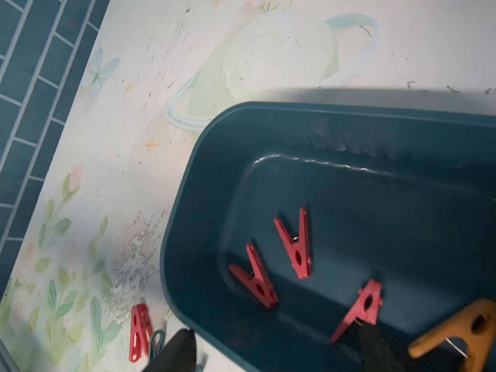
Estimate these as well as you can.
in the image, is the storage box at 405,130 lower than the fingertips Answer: no
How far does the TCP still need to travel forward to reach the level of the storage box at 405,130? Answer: 3.5 inches
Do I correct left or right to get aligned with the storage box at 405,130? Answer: right
